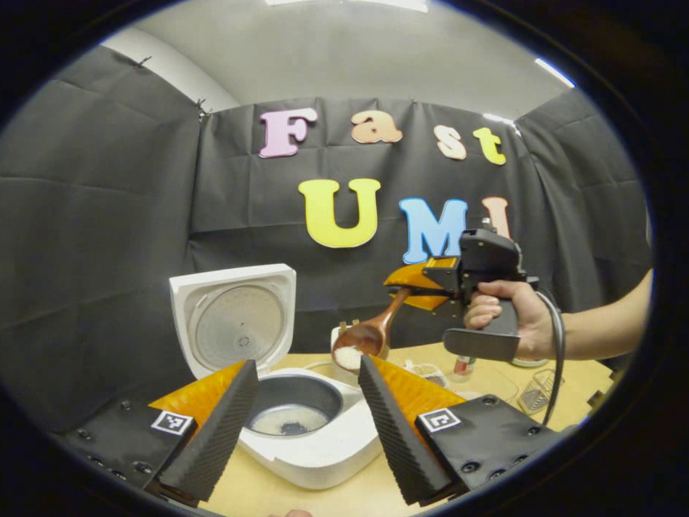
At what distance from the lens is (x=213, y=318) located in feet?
1.145

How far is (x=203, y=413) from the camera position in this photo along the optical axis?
0.066 metres

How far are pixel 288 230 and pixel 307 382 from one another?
68.7cm

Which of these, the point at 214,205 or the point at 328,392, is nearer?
the point at 328,392

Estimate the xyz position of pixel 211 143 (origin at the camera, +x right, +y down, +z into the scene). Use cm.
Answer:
(-64.1, -67.5, 89.4)

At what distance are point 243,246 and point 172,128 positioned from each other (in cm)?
77.2

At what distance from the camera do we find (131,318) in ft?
1.715

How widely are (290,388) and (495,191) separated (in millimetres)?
1391

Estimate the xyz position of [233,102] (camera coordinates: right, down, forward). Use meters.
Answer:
(-1.132, -2.010, 1.806)

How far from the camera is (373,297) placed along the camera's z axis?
1.001 m

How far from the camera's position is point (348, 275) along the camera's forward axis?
0.988 metres

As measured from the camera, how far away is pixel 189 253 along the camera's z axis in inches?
34.54

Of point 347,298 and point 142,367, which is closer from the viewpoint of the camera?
point 142,367

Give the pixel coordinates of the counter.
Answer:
(347, 499)

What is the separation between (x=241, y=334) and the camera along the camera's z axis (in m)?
0.413

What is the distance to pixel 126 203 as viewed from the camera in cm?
51.8

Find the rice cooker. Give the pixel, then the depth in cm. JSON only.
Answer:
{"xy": [304, 425], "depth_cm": 40.2}

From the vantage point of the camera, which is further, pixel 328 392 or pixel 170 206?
pixel 170 206

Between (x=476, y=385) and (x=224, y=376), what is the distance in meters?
0.744
